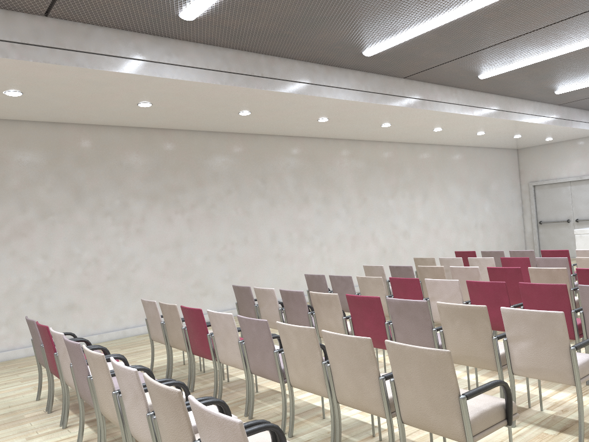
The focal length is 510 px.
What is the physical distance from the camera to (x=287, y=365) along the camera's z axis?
12.6 ft

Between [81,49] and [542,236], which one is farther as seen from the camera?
[542,236]

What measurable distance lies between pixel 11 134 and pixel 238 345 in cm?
545

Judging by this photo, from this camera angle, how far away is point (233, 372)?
5.79 m

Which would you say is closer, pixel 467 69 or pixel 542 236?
pixel 467 69

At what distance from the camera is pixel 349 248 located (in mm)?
11581

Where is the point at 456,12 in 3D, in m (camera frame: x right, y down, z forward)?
(1.93, -2.48, 6.07)

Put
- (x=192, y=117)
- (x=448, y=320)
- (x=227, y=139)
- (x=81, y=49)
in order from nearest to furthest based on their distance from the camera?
(x=448, y=320)
(x=81, y=49)
(x=192, y=117)
(x=227, y=139)

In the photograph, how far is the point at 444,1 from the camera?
578 cm

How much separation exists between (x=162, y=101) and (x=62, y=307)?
3.54m

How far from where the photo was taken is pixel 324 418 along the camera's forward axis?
13.7 feet

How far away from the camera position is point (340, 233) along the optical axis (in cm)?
1145

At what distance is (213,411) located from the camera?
1.99 metres

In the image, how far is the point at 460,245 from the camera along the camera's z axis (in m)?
14.1

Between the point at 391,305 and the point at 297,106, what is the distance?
4.51 m

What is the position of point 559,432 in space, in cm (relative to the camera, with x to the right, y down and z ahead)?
(186, 148, 358)

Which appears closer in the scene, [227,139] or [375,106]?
[375,106]

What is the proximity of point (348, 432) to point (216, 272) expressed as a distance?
19.6ft

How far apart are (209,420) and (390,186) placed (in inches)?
432

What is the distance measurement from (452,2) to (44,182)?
6.27 metres

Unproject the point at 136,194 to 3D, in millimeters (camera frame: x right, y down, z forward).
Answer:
(-2692, -462, 8666)

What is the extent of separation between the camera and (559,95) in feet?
36.5

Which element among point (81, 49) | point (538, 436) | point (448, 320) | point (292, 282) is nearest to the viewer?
point (538, 436)
